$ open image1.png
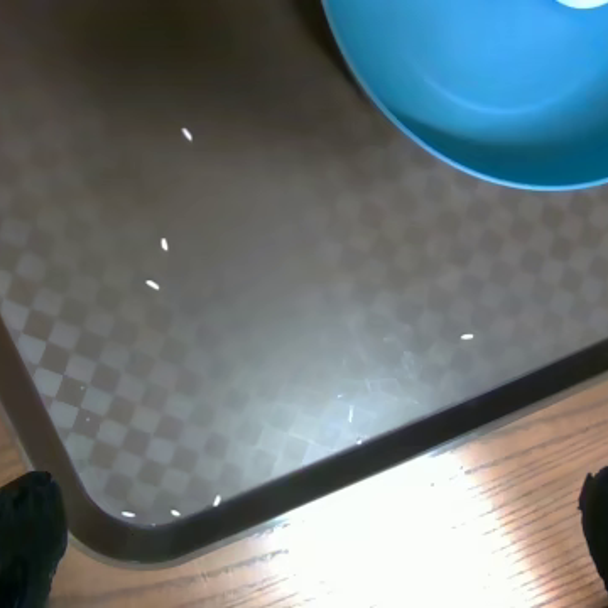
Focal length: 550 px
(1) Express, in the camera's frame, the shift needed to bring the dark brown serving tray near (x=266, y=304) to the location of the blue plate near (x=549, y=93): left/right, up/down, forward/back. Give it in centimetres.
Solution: right: 14.3 cm, then up: 10.7 cm, then forward: 0.4 cm
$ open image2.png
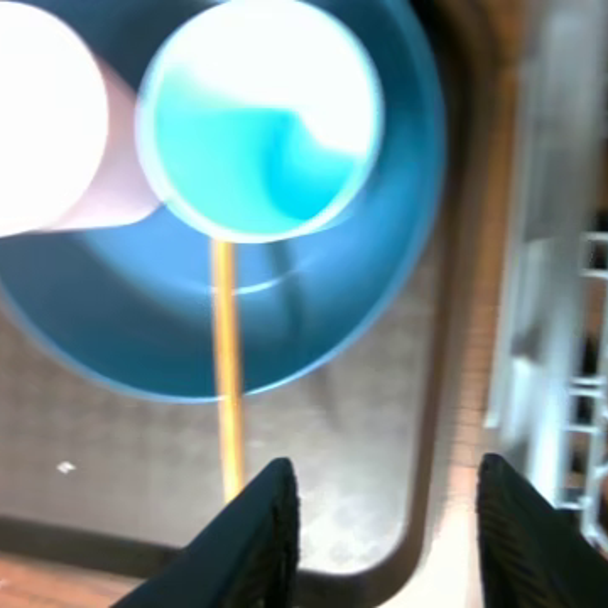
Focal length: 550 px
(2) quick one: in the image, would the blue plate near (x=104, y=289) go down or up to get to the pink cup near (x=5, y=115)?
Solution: up
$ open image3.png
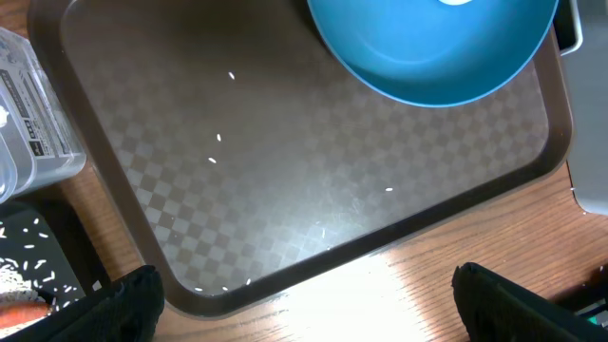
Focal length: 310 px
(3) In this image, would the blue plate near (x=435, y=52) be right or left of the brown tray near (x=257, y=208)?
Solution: right
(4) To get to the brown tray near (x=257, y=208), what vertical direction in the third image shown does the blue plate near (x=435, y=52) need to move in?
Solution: down
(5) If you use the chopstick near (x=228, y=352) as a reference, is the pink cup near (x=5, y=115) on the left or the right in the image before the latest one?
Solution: left
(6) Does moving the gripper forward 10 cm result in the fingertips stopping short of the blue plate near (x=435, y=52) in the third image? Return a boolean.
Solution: true
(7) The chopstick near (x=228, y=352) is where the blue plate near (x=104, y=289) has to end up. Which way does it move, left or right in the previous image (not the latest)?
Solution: right
